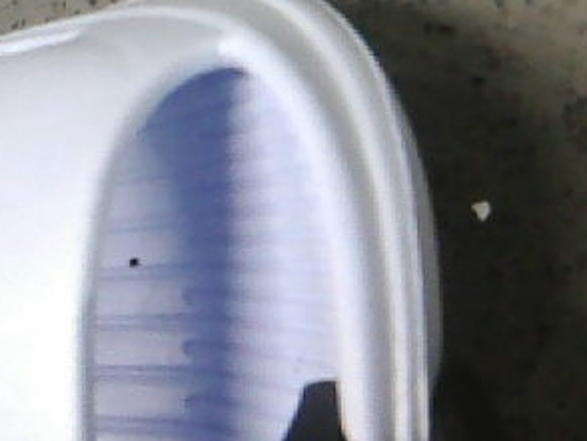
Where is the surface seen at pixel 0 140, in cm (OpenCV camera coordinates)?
(-3.8, -1.1, 13.3)

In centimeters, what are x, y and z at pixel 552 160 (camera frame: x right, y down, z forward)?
(4.2, -1.0, 15.5)

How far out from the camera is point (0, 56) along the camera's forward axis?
14.6 cm

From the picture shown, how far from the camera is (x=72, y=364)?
118mm

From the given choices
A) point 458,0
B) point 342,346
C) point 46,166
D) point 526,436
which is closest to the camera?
point 342,346

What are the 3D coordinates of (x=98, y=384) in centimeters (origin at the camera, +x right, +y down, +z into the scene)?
(-2.9, 2.5, 15.3)

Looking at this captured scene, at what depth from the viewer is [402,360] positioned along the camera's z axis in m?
0.099

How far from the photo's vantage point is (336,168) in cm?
10.3

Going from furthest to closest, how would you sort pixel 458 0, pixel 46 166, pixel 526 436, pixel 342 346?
1. pixel 458 0
2. pixel 526 436
3. pixel 46 166
4. pixel 342 346

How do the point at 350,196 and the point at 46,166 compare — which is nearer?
the point at 350,196

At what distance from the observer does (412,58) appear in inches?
6.90

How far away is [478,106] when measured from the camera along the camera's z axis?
0.542 ft

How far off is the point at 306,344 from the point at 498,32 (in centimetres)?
6.6

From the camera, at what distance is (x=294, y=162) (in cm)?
13.7

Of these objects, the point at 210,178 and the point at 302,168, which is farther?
the point at 210,178

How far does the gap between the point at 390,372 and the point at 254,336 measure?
4.8 centimetres

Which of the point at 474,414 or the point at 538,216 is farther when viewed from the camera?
the point at 538,216

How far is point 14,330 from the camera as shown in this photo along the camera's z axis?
4.83 inches

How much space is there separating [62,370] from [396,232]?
0.144 ft

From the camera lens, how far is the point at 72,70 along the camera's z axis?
13.4 centimetres

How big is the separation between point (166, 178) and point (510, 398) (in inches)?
2.49

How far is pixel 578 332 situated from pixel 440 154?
0.130 ft

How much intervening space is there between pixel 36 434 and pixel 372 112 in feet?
0.180
